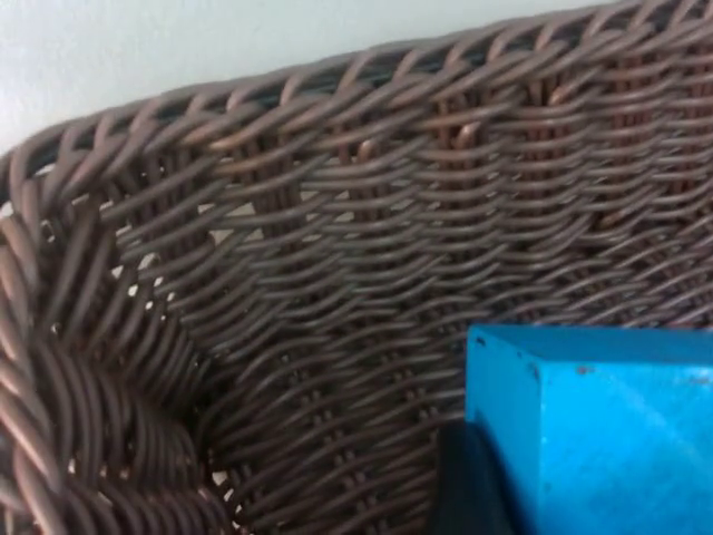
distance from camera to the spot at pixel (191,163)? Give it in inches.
5.3 inches
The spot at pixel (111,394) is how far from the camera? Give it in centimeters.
12.9 centimeters
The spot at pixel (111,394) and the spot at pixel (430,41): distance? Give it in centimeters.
9.7 centimeters
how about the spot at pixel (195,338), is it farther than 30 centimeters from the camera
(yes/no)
no
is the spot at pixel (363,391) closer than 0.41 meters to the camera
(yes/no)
yes
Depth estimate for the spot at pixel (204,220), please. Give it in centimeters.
14.3 centimeters
